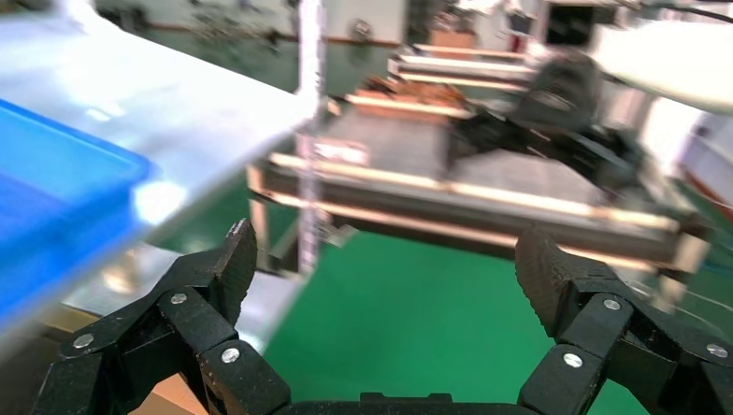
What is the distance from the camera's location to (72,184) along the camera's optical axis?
14.81 inches

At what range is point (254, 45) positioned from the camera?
5181 millimetres

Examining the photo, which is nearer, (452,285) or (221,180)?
(221,180)

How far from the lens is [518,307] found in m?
0.661

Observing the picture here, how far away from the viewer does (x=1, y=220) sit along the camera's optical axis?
0.336m

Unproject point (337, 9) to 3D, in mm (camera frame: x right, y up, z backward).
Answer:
(-367, 2466, -5075)

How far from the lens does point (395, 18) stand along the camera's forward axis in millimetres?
4982

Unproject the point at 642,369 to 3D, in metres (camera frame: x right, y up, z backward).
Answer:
(0.068, -0.040, -0.099)

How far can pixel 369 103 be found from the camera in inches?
54.47

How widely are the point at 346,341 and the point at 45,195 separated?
0.403 meters

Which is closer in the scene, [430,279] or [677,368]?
[677,368]

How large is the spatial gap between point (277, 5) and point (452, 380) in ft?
17.511

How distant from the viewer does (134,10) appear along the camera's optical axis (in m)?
5.015

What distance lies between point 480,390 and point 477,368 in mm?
33

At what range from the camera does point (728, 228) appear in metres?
2.373

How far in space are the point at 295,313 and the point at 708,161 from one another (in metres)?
3.496

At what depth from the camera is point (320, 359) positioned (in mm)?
565

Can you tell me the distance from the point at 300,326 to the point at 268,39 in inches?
206.97

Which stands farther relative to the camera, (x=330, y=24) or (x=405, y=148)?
(x=330, y=24)

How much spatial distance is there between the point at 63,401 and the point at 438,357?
0.552 meters

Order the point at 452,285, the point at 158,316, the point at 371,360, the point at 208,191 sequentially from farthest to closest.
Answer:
the point at 452,285 > the point at 371,360 > the point at 208,191 > the point at 158,316

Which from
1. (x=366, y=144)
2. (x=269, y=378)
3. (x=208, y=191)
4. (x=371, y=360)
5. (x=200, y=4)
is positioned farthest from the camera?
(x=200, y=4)

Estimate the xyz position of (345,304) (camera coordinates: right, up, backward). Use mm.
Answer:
(-34, -156, -655)
